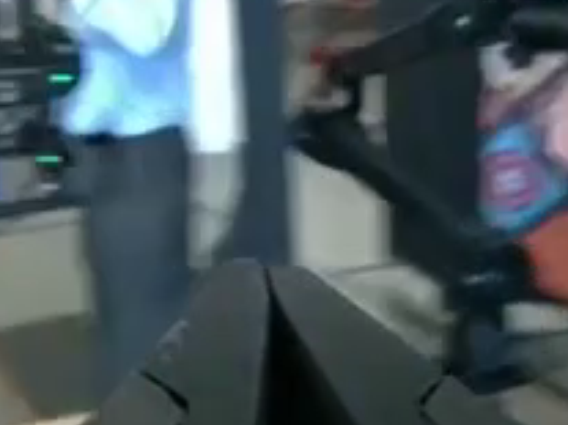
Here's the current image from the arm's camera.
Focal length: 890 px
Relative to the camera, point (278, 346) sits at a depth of 0.088 m.
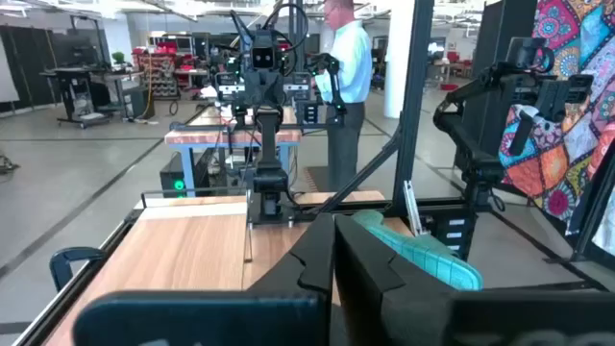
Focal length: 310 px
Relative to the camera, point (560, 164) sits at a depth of 2.307 m.
